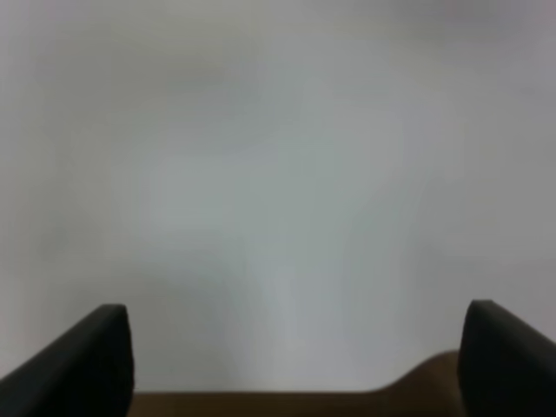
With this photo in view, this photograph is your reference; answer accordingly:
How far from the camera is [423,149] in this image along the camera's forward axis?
345 millimetres

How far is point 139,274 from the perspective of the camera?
32.1 cm

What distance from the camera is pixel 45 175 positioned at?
34.3 cm

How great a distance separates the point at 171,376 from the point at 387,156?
0.189 metres

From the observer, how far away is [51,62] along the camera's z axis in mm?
368

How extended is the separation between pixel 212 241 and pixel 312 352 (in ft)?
0.295

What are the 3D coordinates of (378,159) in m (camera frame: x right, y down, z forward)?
(0.066, -0.030, 0.343)

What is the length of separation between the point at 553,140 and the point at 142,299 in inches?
10.96

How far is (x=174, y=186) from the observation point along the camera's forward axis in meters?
0.340

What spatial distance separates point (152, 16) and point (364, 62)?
152 mm

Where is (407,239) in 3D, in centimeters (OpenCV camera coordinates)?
(8.0, 2.1, 32.7)

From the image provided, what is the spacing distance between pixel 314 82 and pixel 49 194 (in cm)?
18.8

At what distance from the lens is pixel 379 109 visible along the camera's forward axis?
1.164ft

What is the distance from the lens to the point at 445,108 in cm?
35.4

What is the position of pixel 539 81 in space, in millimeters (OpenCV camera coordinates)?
(177, -84, 359)

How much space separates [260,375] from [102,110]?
0.662 feet

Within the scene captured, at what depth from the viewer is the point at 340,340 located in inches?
11.86

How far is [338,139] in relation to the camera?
1.144 ft
